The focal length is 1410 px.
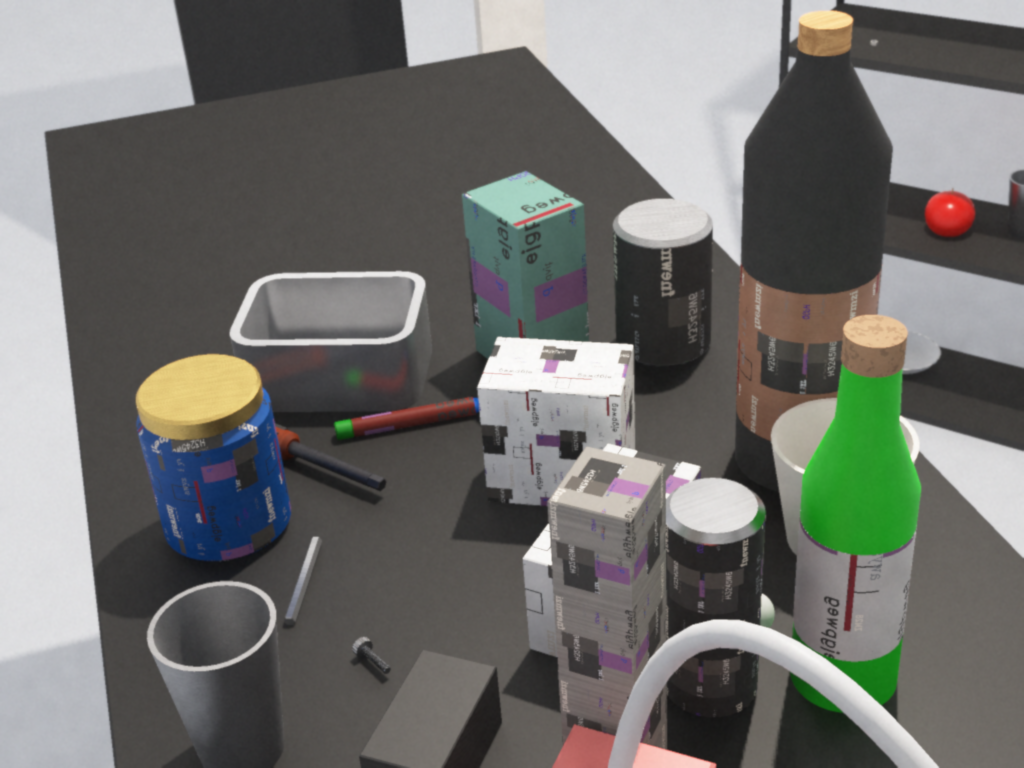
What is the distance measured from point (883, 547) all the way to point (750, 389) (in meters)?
0.224

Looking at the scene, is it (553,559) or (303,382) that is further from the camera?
(303,382)

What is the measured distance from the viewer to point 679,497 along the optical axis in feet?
2.422

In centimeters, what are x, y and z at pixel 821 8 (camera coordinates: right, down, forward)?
(92.1, -111.8, 420.7)

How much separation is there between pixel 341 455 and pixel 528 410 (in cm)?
17.3

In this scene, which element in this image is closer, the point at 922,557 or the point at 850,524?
the point at 850,524

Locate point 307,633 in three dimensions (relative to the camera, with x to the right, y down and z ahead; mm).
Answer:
(-125, 153, 865)

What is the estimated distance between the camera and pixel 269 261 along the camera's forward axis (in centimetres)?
126.5

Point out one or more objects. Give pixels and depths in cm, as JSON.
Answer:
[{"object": "cup", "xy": [232, 691], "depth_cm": 72.5}, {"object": "bin", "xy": [336, 361], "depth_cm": 103.6}]

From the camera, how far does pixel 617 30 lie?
4.163m

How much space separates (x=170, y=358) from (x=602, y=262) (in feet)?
1.226

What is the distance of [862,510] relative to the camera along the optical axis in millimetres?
707

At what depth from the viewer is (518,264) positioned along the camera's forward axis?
3.311 feet

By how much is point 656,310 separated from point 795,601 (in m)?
0.328

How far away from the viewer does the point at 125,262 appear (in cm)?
128.1

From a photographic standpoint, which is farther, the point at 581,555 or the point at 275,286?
the point at 275,286

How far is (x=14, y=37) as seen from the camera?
14.608 feet

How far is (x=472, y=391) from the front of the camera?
1.072 meters
